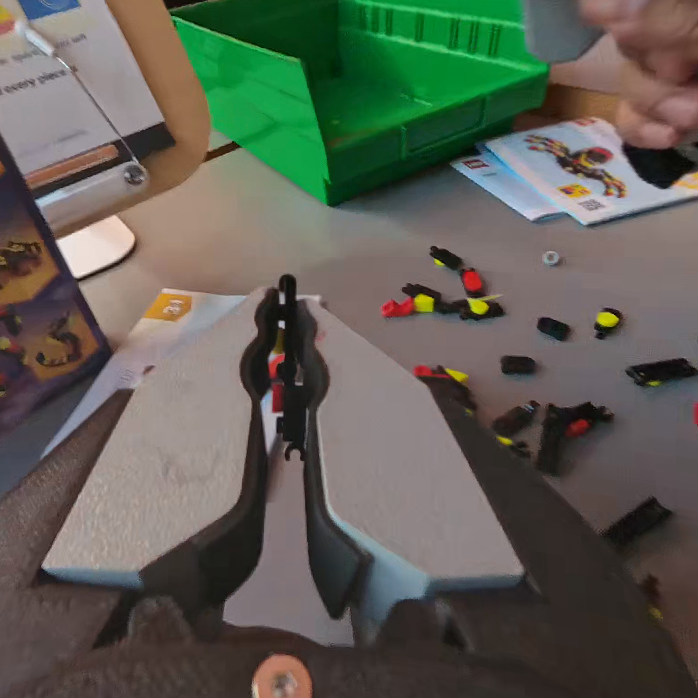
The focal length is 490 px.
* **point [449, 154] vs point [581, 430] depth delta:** 18.7 centimetres
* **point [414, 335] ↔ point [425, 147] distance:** 17.3 centimetres
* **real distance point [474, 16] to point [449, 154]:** 12.9 centimetres
